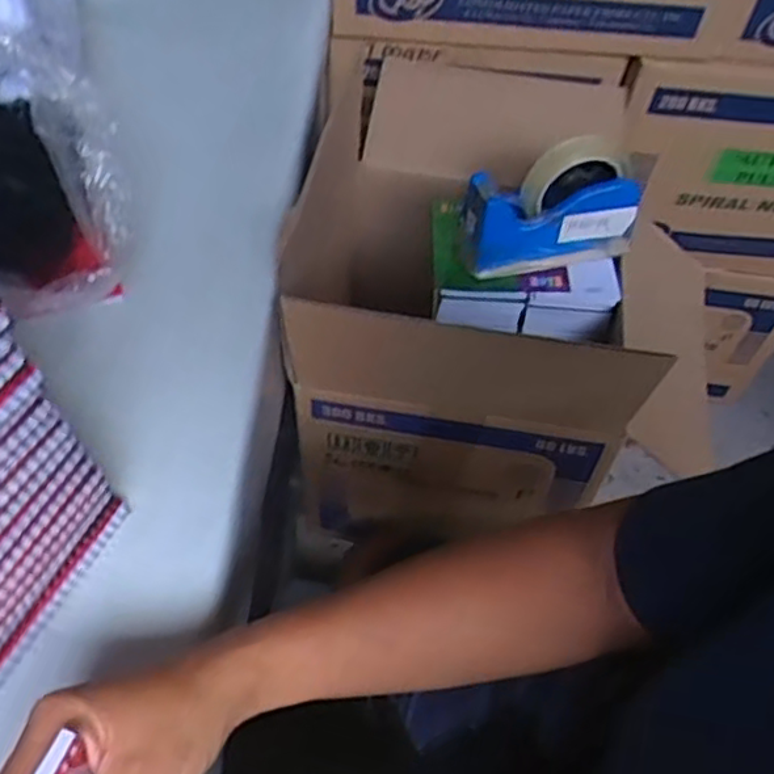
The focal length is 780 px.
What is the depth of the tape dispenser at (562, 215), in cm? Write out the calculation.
Edge pixels: (461, 223), (641, 187)
True size ≈ 16.6 cm
Size in pixels = √((641 − 461)² + (223 − 187)²) = 184 px
Distance from the camera = focal length × true size ÷ size in pixels = 780 × 16.6 ÷ 184 = 70.4 cm
